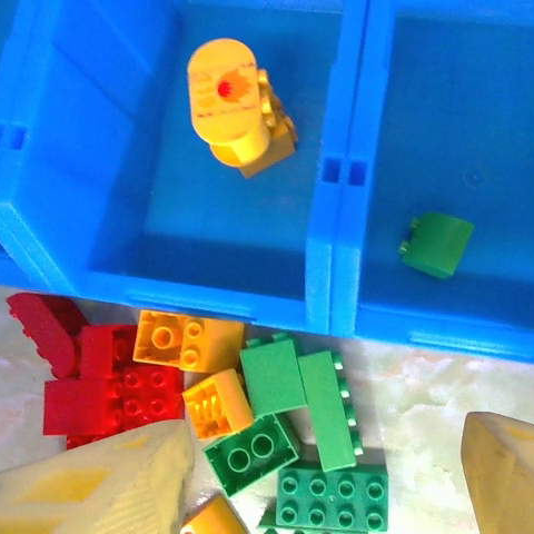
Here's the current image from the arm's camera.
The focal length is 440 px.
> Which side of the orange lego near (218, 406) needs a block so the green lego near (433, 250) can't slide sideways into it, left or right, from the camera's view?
right
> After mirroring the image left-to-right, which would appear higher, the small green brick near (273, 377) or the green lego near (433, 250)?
the green lego
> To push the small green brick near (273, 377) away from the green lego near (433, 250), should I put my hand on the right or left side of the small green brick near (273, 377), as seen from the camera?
right
